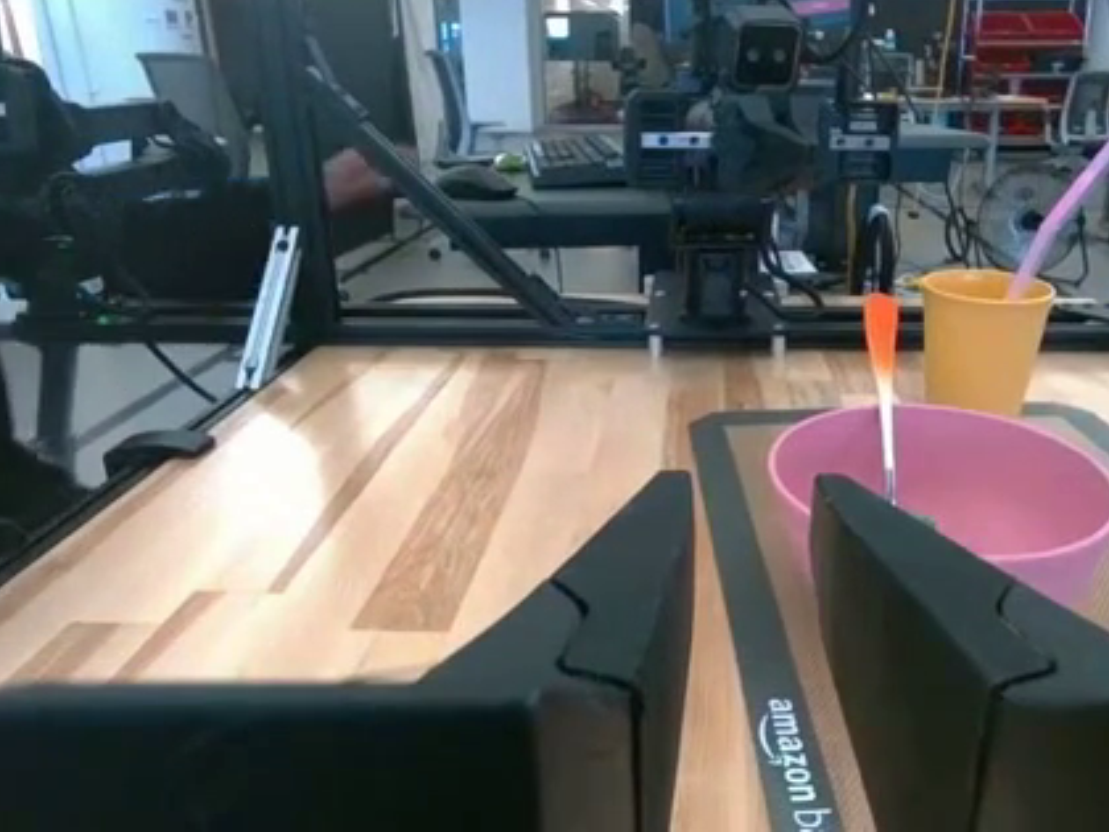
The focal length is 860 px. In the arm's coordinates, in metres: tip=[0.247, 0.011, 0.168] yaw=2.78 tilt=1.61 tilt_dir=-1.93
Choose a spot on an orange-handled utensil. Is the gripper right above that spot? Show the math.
Orange-handled utensil: pixel (877, 302)
Spot straight below the gripper: below the image
Error right in the image ≈ 0.102 m
Error up in the image ≈ 0.364 m
Image right, in the arm's axes = (cos(yaw), sin(yaw)) = (cos(2.78), sin(2.78)) = (-0.935, 0.354)
Image up, in the arm's axes = (-sin(yaw), cos(yaw)) = (-0.354, -0.935)
Move = error right * image right + error up * image up = 0.102 * (-0.935, 0.354) + 0.364 * (-0.354, -0.935) = (-0.224, -0.304) m
New position = tip + move = (0.247, 0.011) + (-0.224, -0.304) = (0.023, -0.293) m
Length of the move = sqrt((-0.224)^2 + (-0.304)^2) = 0.378 m
Lined up (within 0.02 m)? 0.378 >= 0.02, so no
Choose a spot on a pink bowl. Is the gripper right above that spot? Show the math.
Pink bowl: pixel (1020, 497)
Spot straight below the gripper: below the image
Error right in the image ≈ 0.159 m
Error up in the image ≈ 0.277 m
Image right, in the arm's axes = (cos(yaw), sin(yaw)) = (cos(2.78), sin(2.78)) = (-0.935, 0.354)
Image up, in the arm's axes = (-sin(yaw), cos(yaw)) = (-0.354, -0.935)
Move = error right * image right + error up * image up = 0.159 * (-0.935, 0.354) + 0.277 * (-0.354, -0.935) = (-0.247, -0.203) m
New position = tip + move = (0.247, 0.011) + (-0.247, -0.203) = (0.000, -0.192) m
Length of the move = sqrt((-0.247)^2 + (-0.203)^2) = 0.320 m
Lined up (within 0.02 m)? 0.320 >= 0.02, so no
